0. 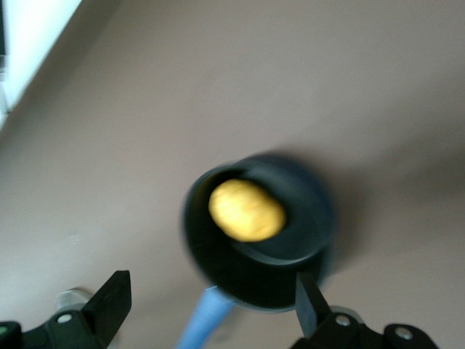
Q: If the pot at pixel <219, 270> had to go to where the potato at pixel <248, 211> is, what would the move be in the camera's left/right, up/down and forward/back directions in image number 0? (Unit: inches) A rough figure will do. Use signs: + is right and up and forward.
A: 1, 3, -1
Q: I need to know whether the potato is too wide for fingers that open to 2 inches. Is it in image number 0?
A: Yep
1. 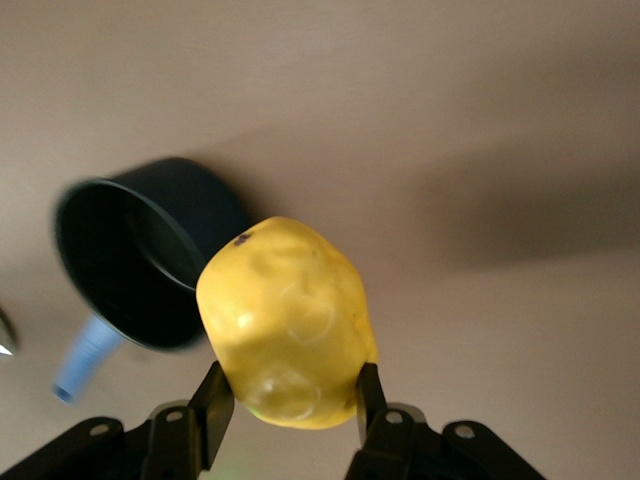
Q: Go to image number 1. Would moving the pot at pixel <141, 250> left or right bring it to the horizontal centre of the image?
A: right
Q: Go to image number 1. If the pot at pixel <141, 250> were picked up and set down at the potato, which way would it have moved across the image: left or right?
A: right
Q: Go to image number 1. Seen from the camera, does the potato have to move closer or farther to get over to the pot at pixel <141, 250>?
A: farther
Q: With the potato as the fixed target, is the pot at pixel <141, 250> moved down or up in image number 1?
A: down
